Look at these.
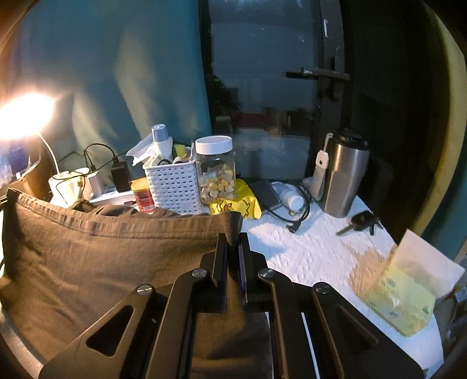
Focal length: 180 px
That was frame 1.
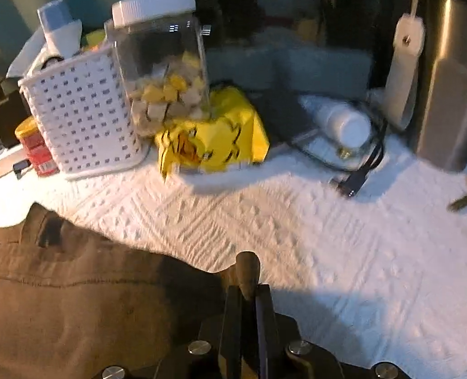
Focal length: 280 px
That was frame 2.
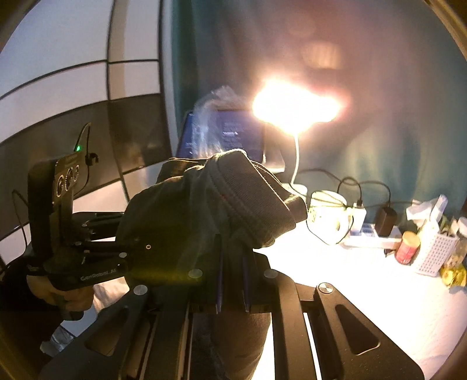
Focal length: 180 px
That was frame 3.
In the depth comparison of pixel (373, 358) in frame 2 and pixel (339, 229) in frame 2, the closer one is pixel (373, 358) in frame 2.
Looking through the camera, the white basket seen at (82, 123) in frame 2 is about 0.21m away.
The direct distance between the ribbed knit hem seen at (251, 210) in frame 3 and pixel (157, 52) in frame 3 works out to 0.65m.
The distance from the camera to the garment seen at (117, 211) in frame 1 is 0.30m.
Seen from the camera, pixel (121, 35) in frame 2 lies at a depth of 0.18m.
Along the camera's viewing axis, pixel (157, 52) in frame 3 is 0.45m out.
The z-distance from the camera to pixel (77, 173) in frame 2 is 0.24m.
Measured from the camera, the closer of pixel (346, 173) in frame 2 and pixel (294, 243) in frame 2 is pixel (294, 243) in frame 2.
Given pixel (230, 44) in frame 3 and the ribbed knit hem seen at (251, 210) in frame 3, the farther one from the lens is pixel (230, 44) in frame 3.
